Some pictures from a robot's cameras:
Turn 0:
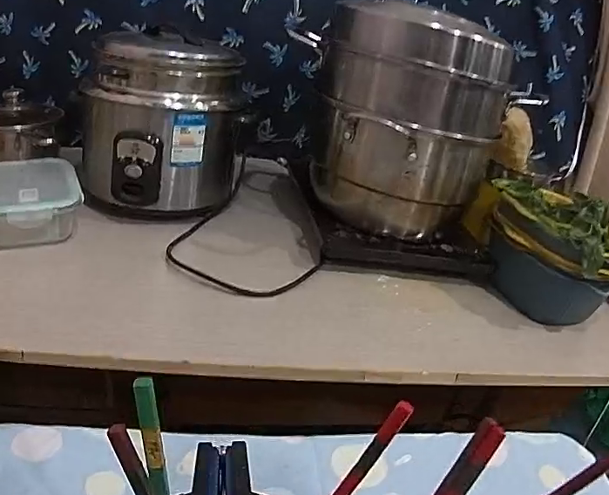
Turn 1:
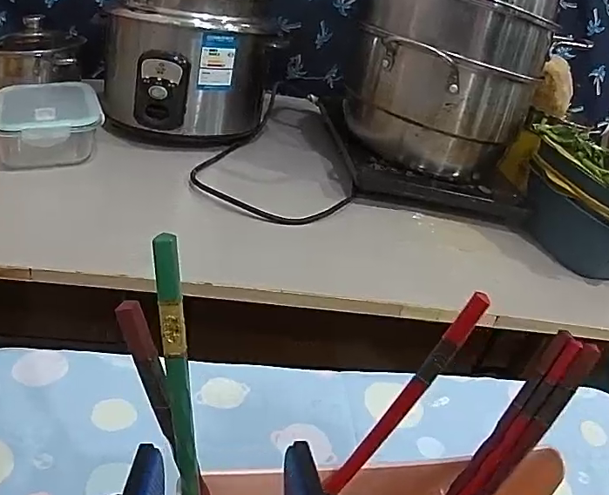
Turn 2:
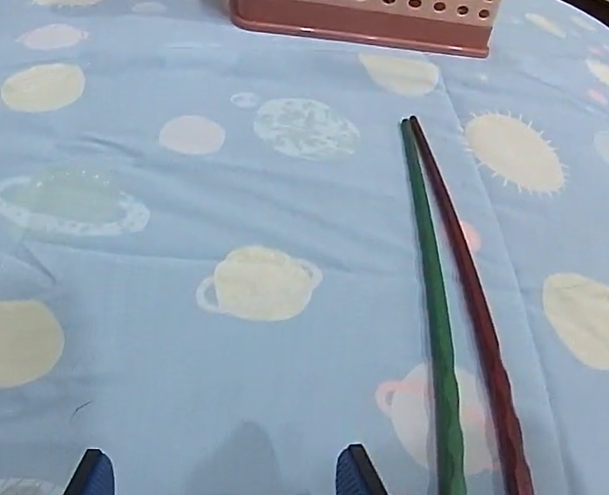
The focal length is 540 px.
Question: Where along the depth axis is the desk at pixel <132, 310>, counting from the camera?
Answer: 173 mm.

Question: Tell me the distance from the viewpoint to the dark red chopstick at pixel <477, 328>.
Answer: 196 mm.

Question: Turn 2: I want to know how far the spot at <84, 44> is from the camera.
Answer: 284 mm.

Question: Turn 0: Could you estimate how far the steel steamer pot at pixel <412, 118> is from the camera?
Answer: 678 mm.

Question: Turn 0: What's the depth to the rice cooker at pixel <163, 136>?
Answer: 706 mm.

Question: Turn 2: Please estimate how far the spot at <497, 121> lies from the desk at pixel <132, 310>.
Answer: 235 mm.

